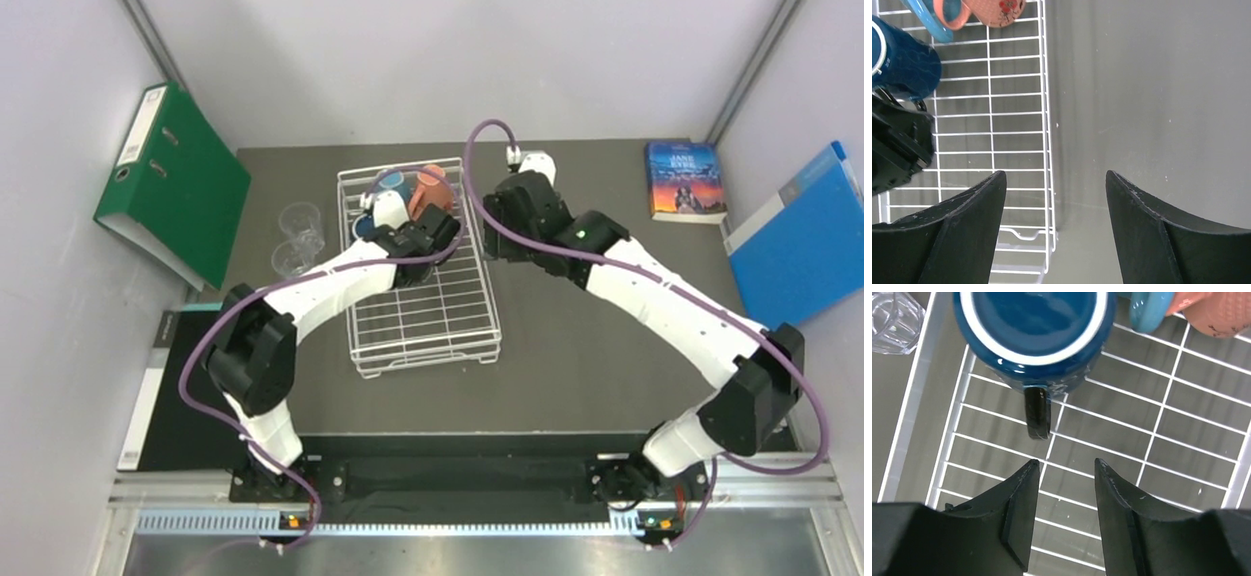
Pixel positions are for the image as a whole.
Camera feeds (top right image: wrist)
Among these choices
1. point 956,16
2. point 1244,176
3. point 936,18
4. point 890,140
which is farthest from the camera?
point 1244,176

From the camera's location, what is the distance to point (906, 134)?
0.20m

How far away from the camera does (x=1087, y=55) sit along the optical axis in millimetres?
355

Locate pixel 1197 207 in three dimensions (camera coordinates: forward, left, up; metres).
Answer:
(0.340, -0.202, -0.095)

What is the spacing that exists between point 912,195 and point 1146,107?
1.337ft

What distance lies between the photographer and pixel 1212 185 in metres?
0.34

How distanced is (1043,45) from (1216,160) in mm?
312

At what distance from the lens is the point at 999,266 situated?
0.37 m

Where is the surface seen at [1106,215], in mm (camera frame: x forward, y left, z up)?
(355, -69, -109)

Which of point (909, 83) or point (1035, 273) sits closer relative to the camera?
point (909, 83)

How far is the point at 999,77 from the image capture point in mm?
370

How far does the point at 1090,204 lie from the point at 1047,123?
0.460 ft

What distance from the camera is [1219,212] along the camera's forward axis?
337 millimetres

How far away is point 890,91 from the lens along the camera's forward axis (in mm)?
280

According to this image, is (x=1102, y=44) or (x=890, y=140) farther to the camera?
(x=1102, y=44)

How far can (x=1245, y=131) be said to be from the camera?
1.088 feet

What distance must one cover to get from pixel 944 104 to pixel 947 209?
347 mm
